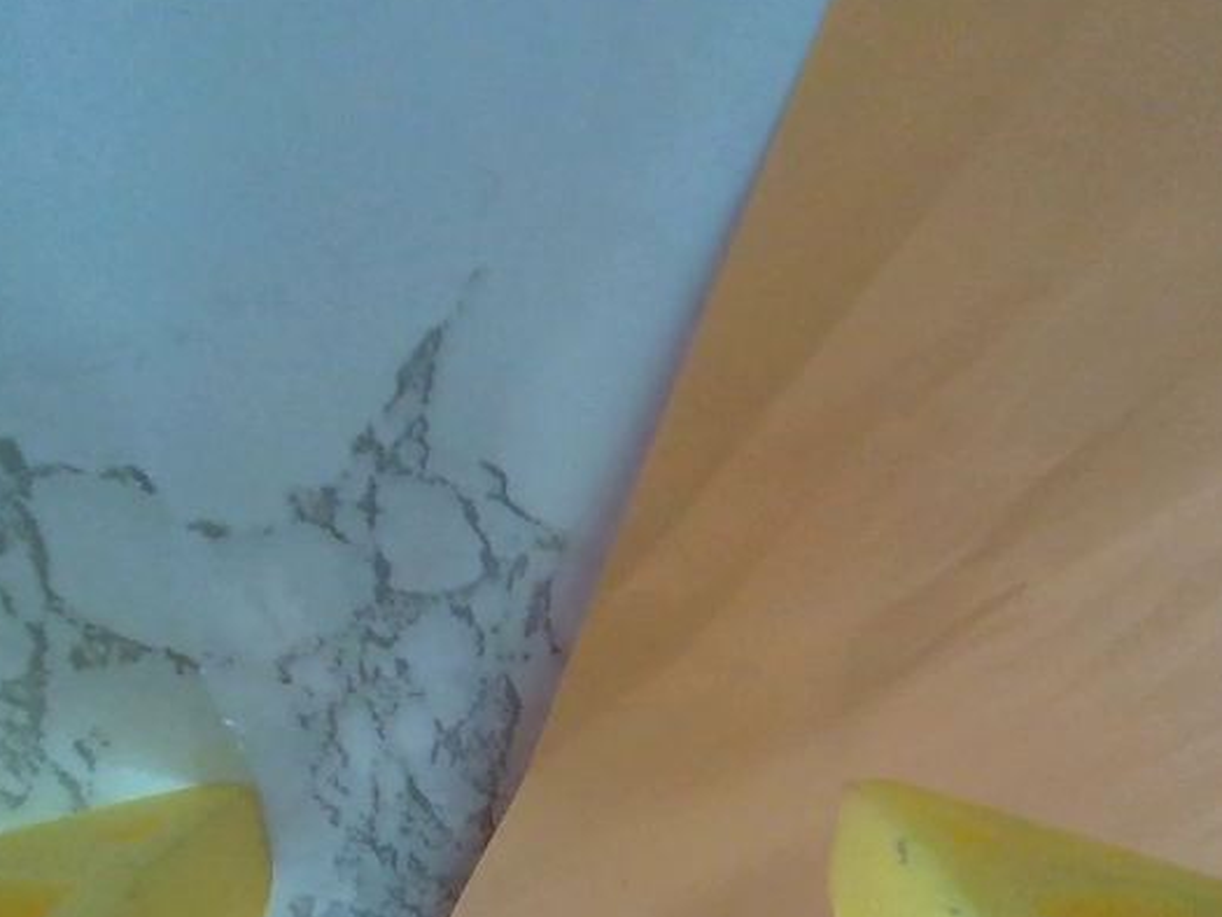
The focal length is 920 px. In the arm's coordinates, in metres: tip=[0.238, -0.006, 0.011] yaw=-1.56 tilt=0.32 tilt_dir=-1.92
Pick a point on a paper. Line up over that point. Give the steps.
Paper: at (964, 453)
Where the gripper would land: (537, 790)
Gap right in the picture ≈ 0.043 m
Gap up in the picture ≈ 0.036 m
Picture right, in the arm's axes = (cos(yaw), sin(yaw)) = (cos(-1.56), sin(-1.56)) = (0.011, -1.000)
Picture up, in the arm's axes = (-sin(yaw), cos(yaw)) = (1.000, 0.011)
Move = gap right × picture right + gap up × picture up = 0.043 × (0.011, -1.000) + 0.036 × (1.000, 0.011) = (0.036, -0.043) m
New position = tip + move = (0.238, -0.006) + (0.036, -0.043) = (0.274, -0.049) m
Length of the move = √(0.036² + (-0.043)²) = 0.056 m
Lined up before moving (within 0.02 m)? 0.056 ≥ 0.02, so no
